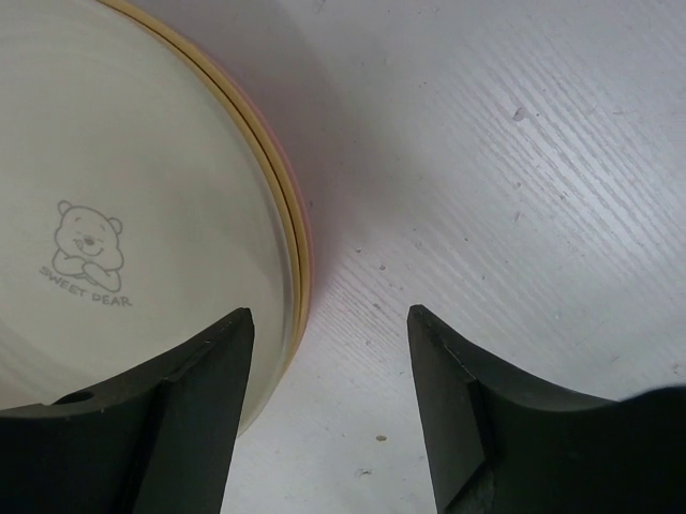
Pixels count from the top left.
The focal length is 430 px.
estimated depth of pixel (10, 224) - 0.191 meters
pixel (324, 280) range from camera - 0.204 meters
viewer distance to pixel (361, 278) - 0.201 meters
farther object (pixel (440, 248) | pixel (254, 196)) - pixel (440, 248)
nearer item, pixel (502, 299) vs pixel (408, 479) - pixel (502, 299)
